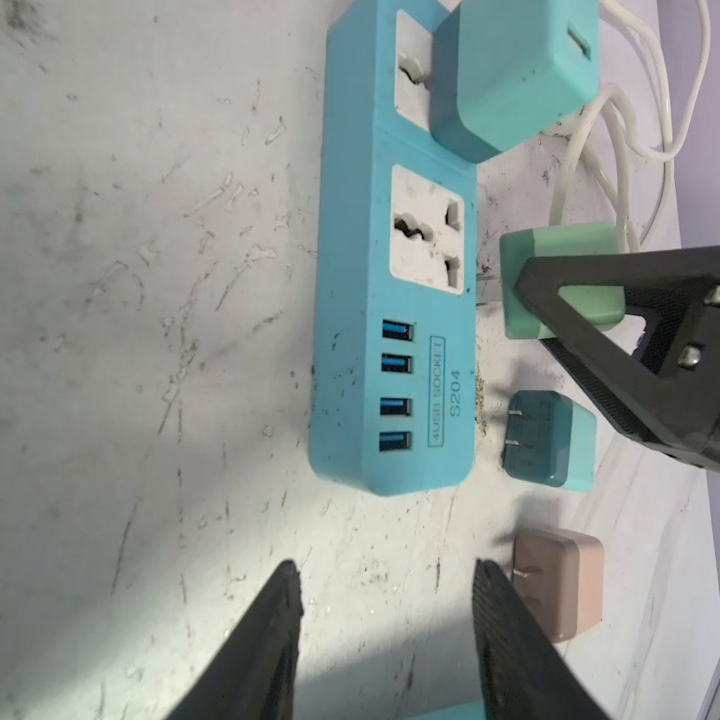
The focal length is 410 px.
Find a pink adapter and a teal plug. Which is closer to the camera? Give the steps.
Pink adapter: pixel (563, 579), depth ≈ 18.7 cm
Teal plug: pixel (513, 68), depth ≈ 11.0 cm
Comparison: 11.0 < 18.7
Closer: teal plug
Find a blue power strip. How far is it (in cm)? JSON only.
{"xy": [389, 374], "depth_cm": 12.1}
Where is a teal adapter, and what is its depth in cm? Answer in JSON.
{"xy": [551, 443], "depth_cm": 18.7}
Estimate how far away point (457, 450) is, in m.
0.137
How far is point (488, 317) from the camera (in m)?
0.203
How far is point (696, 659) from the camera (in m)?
0.371
